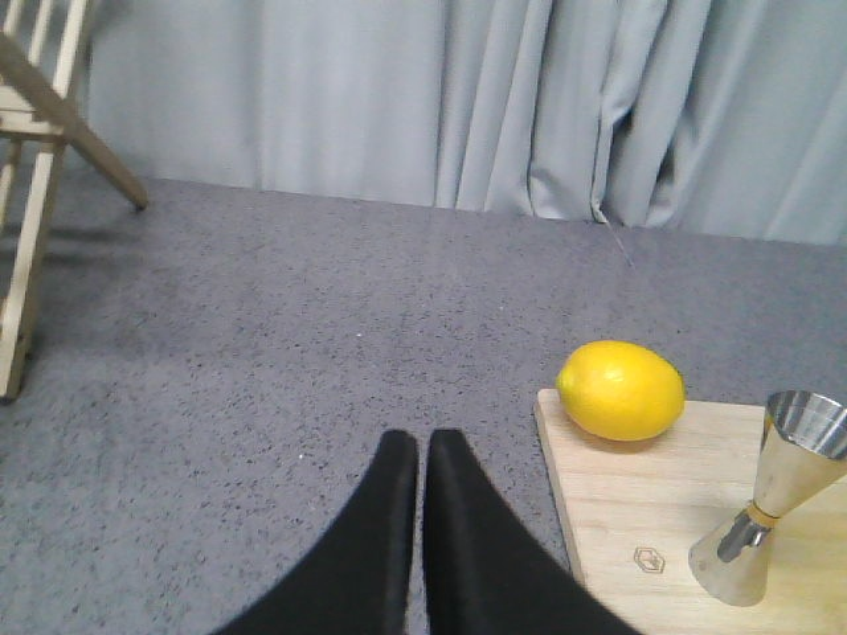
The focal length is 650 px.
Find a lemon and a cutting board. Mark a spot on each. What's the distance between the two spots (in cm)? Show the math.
Lemon: at (622, 390), depth ≈ 40.5 cm
Cutting board: at (639, 502), depth ≈ 40.2 cm
Offset across the image ≈ 6.8 cm
Depth offset = 40.5 - 40.2 = 0.3 cm
Distance = √(offset across the image² + depth offset²) = √(6.8² + 0.3²) = 6.8 cm
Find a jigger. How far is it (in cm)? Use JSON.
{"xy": [803, 435], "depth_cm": 32.6}
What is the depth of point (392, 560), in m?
0.074
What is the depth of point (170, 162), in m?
0.709
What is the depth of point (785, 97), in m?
0.715
